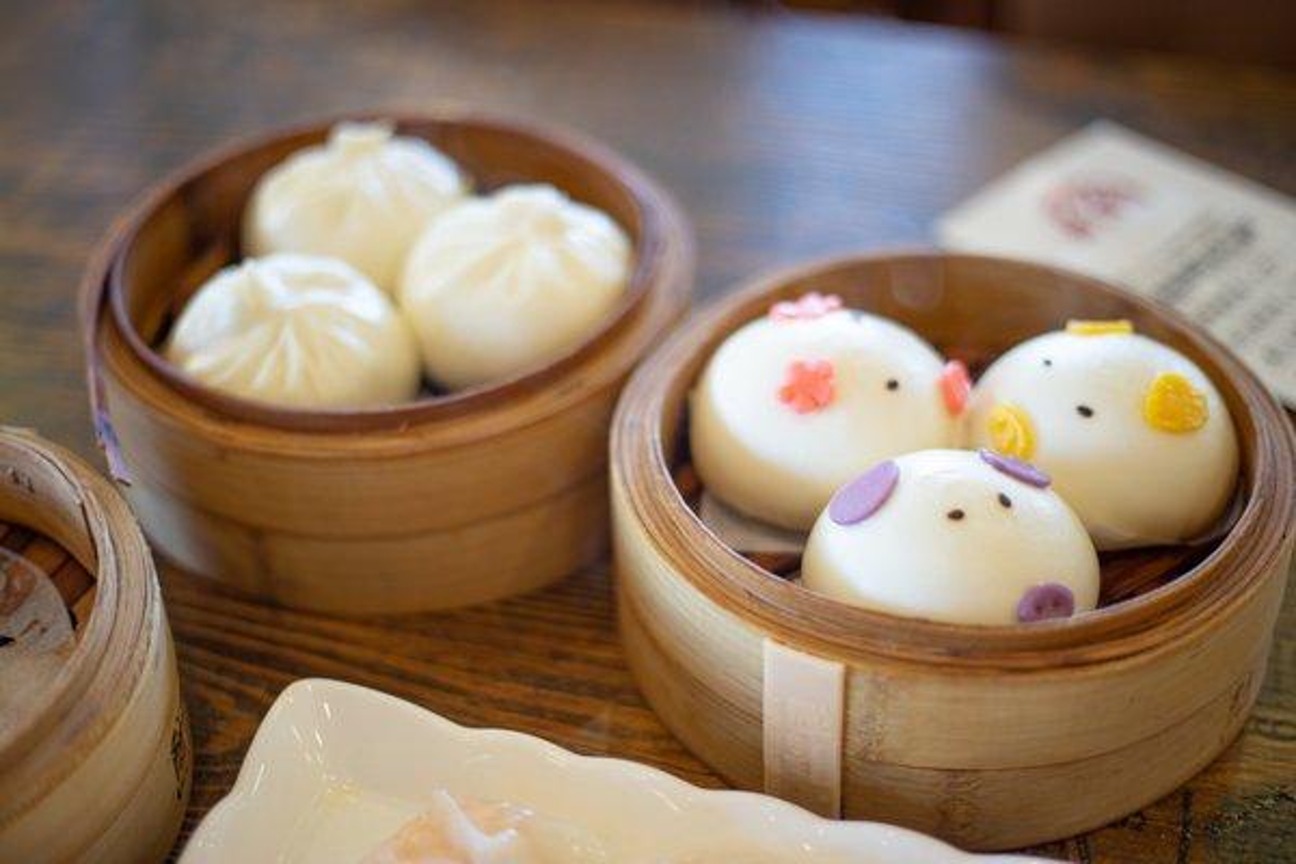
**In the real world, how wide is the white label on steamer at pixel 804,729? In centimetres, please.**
Somewhere near 1.8 centimetres.

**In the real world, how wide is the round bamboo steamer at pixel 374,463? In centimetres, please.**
Somewhere near 15.2 centimetres.

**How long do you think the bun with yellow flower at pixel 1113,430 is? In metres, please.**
I make the bun with yellow flower at pixel 1113,430 about 0.066 metres.

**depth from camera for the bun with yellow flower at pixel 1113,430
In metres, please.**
0.538 metres, roughly.

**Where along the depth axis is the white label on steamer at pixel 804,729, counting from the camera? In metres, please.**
About 0.503 metres from the camera.

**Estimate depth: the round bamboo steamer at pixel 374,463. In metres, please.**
0.553 metres.

